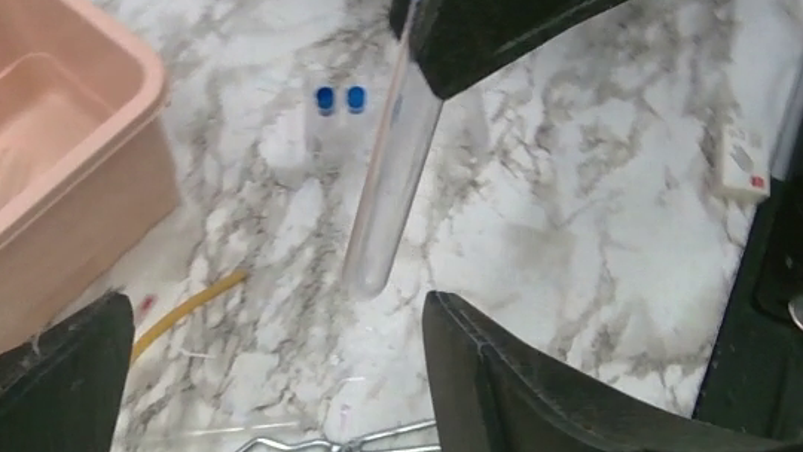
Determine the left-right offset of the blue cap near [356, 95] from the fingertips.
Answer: right by 1.5 inches
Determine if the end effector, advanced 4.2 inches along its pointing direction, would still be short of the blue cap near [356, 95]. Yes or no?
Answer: yes
